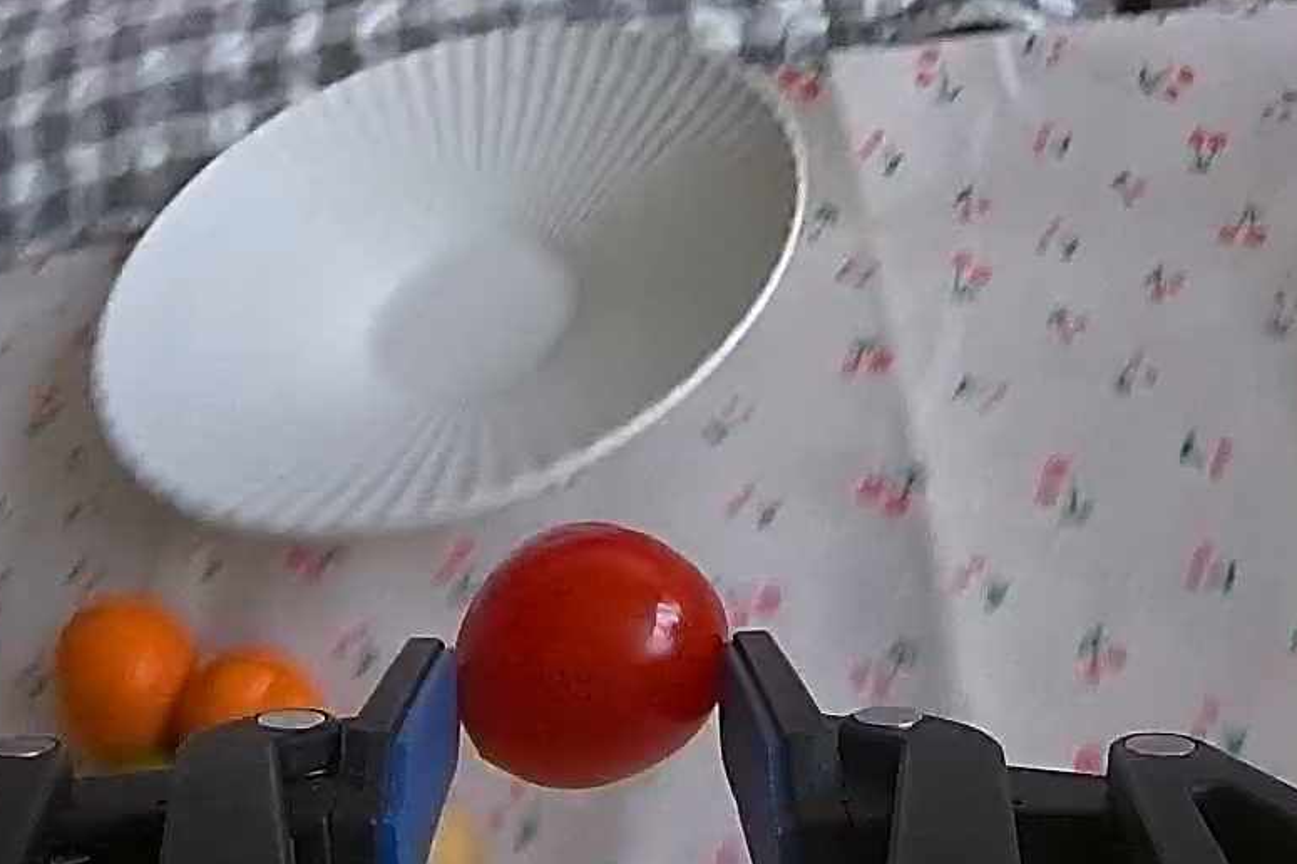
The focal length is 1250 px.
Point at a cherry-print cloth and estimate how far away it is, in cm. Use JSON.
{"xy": [1190, 374], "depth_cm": 30.0}
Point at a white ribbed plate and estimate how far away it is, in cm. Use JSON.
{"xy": [466, 268], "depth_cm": 40.3}
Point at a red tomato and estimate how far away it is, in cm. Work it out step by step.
Location: (594, 638)
Edges: (570, 788), (609, 526)
Apparent size = √((609 − 570)² + (788 − 526)²) = 265 px
Physical size ≈ 3.1 cm
Distance from the camera = focal length × physical size / apparent size = 1250 × 3.1 / 265 = 14.6 cm
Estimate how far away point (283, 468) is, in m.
0.328
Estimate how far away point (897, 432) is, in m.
0.316
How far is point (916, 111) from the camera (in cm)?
38.4
